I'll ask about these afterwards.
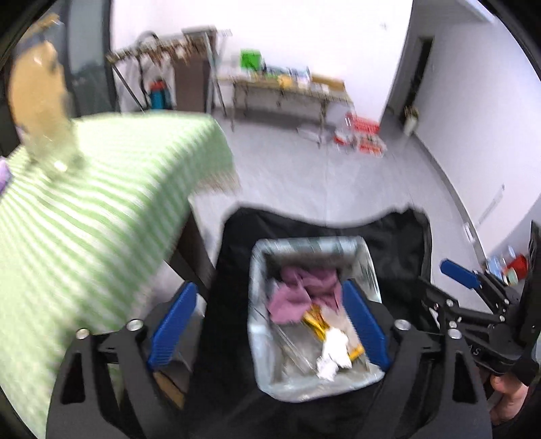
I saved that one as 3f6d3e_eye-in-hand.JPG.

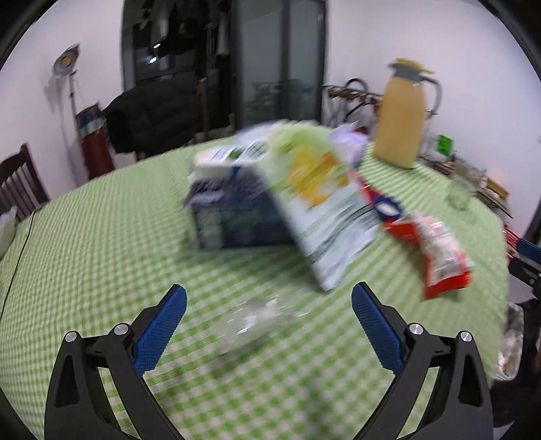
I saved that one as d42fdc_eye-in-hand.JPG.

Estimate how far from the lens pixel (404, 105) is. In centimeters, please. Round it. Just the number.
37

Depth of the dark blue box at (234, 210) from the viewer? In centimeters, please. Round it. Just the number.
20

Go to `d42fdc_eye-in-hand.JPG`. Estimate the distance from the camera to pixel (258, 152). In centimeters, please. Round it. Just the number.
18

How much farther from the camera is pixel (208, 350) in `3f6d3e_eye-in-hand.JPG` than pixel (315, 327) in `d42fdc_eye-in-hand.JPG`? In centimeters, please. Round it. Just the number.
22

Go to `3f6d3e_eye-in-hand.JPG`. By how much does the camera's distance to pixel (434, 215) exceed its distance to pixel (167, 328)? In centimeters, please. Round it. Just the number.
125

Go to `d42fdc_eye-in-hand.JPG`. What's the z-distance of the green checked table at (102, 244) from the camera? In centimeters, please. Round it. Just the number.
23

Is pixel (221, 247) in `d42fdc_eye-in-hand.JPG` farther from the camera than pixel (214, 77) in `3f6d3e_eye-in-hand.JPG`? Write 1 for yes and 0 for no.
0

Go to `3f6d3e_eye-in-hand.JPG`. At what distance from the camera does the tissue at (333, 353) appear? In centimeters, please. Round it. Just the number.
28

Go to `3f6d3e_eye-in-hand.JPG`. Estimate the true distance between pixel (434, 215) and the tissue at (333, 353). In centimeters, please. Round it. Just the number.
168

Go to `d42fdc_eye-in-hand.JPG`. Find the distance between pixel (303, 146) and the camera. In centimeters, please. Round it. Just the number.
21

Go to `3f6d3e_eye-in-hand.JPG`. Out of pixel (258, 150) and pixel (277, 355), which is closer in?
pixel (277, 355)

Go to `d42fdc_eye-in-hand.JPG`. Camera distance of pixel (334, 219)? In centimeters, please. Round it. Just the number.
21

